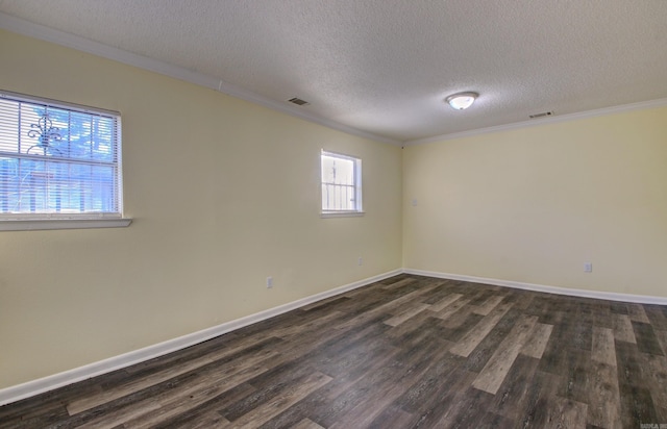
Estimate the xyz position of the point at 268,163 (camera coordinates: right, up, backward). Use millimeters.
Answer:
(-744, 578, -3461)

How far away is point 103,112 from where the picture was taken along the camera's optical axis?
2336mm

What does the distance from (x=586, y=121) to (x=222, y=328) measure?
514 centimetres

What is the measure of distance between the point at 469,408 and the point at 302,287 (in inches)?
93.3

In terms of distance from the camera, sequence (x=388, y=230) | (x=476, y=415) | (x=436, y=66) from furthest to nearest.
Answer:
(x=388, y=230) → (x=436, y=66) → (x=476, y=415)

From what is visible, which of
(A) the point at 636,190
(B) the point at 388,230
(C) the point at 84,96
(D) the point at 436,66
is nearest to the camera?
(C) the point at 84,96

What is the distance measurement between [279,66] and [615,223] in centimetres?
449

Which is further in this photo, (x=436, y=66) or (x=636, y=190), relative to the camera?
(x=636, y=190)

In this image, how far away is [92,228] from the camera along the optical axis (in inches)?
89.2

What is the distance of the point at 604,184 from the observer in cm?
393

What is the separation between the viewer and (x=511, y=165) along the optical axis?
4594 mm

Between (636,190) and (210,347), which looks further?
(636,190)

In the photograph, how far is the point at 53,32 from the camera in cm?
210

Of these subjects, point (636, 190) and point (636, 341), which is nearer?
point (636, 341)

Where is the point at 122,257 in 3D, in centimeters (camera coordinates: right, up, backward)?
(-168, -34, -241)

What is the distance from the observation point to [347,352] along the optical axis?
2.60 metres

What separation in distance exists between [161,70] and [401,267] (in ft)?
15.7

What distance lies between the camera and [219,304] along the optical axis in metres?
3.01

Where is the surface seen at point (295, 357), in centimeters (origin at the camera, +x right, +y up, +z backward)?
(-32, -119, -251)

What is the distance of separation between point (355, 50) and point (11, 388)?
11.0 feet

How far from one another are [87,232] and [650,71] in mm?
5041

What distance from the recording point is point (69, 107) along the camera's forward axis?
220 centimetres

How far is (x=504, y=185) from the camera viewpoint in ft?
15.3
